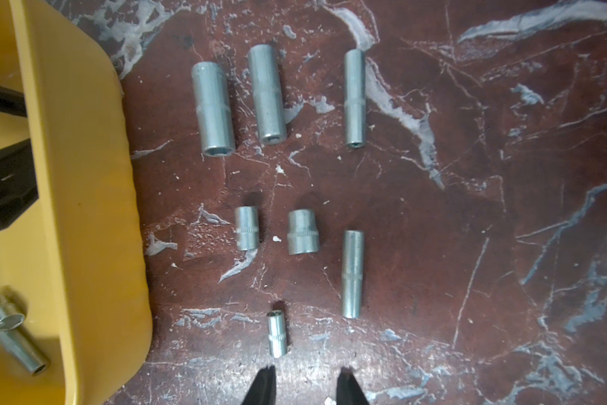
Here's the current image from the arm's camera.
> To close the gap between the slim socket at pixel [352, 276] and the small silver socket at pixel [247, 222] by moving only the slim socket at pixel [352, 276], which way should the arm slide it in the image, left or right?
left
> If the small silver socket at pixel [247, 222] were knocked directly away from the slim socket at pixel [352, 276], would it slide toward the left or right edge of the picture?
left
